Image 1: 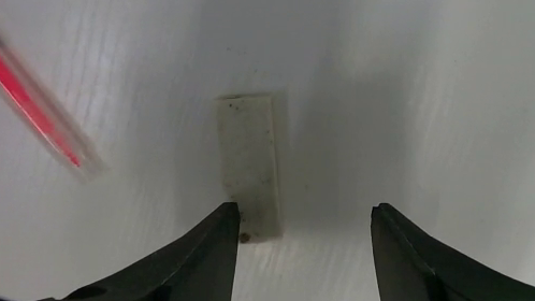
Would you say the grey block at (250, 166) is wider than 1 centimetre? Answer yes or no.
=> Yes.
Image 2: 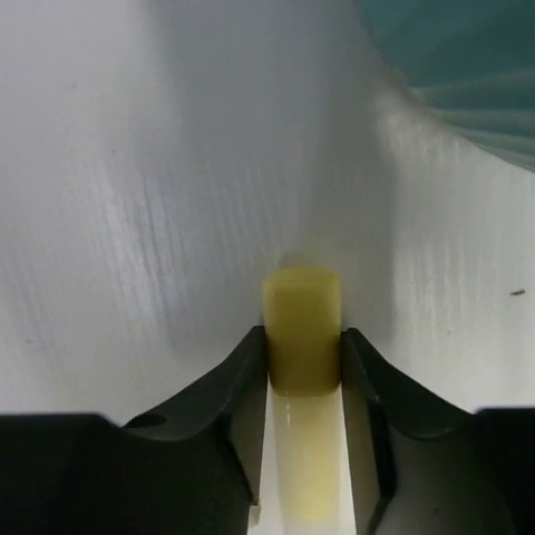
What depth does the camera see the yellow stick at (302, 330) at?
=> 13.0 centimetres.
